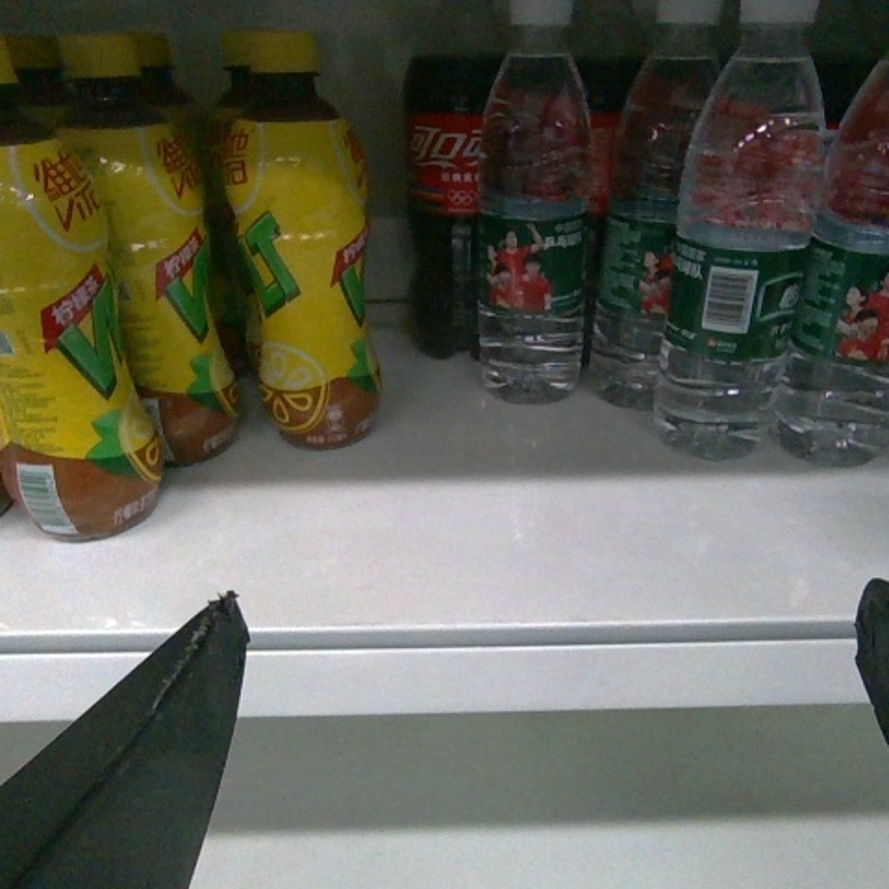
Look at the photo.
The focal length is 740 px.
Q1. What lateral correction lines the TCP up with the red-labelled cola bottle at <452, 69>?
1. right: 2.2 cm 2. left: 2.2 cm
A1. 2. left: 2.2 cm

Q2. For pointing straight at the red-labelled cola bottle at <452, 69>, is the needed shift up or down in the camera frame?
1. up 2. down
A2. 1. up

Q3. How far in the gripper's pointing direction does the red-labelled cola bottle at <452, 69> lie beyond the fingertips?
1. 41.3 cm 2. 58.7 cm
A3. 1. 41.3 cm

